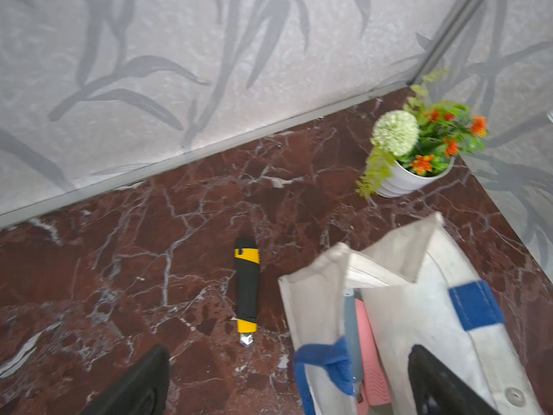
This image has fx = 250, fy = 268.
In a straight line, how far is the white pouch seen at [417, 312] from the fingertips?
The separation between the fingertips and the white pouch seen at [417, 312] measures 23.4 centimetres.

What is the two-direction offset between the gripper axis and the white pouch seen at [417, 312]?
To line the gripper up with the white pouch seen at [417, 312] in its own frame, it should move 14.1 centimetres right and 12.4 centimetres down.

